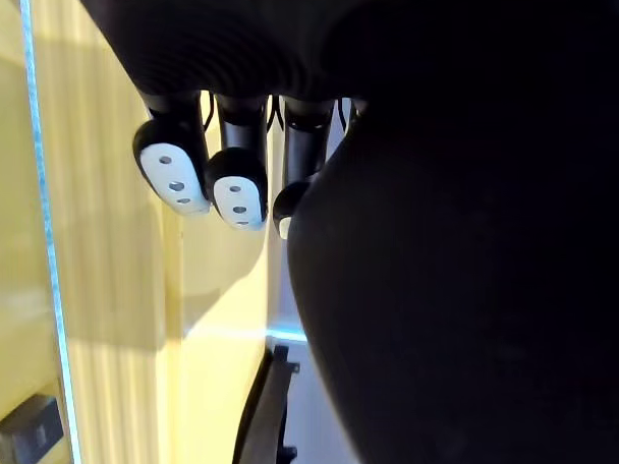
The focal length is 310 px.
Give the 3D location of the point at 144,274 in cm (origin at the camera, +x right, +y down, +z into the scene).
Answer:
(-7.3, 1.9, 13.7)

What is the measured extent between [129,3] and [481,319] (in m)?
0.09

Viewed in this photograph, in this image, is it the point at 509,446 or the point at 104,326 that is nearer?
the point at 509,446

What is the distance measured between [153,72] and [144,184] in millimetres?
53

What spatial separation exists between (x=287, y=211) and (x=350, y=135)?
0.04m

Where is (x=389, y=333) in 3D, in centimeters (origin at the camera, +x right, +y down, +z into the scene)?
(1.6, 2.0, 5.9)

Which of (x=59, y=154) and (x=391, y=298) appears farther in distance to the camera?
(x=59, y=154)

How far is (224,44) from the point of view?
65 mm

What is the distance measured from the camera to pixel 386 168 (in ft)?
0.21

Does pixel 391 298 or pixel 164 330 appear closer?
pixel 391 298

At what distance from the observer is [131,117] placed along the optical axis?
114 mm

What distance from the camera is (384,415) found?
0.06 m

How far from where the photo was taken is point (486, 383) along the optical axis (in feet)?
0.16

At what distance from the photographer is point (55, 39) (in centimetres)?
10.0

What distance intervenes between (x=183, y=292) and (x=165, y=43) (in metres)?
0.12

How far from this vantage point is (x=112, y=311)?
141mm

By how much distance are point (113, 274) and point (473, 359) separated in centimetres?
13.7

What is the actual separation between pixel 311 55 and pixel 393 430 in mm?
77

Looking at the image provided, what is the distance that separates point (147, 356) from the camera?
0.515ft

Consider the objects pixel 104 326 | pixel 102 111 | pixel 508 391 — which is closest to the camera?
pixel 508 391

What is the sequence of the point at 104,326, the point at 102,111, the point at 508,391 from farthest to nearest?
the point at 104,326, the point at 102,111, the point at 508,391

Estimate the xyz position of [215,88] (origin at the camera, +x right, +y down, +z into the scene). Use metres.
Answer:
(-0.023, -0.036, 0.078)

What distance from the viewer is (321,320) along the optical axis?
70mm
